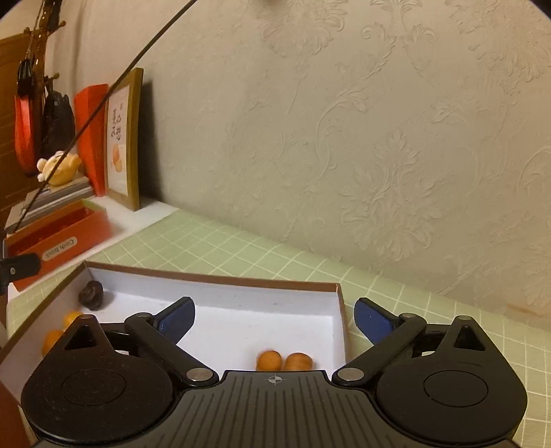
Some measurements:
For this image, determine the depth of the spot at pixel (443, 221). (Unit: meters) 0.258 m
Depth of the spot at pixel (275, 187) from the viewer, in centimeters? 39.1 cm
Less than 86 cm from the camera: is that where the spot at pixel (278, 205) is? yep
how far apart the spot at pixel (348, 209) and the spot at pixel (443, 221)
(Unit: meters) 0.127 m
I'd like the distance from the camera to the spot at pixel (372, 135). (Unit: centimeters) 27.4 cm
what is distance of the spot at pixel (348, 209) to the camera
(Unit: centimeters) 33.2 cm
